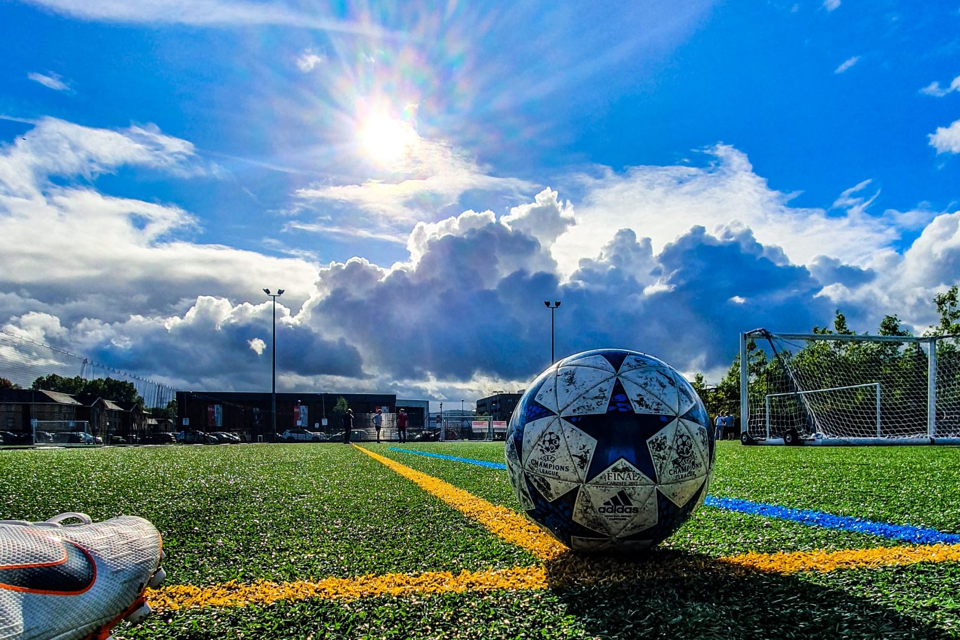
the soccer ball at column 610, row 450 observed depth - 34.2in
